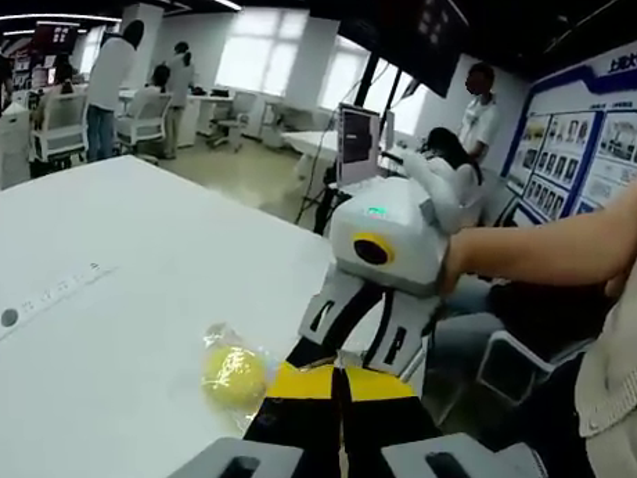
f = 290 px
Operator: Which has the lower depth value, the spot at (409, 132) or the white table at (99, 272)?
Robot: the white table at (99, 272)
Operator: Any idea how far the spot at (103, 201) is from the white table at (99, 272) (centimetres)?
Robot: about 31.9 cm
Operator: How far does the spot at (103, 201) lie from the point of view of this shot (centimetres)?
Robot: about 64.0 cm
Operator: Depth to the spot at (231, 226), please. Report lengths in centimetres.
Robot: about 72.2 cm
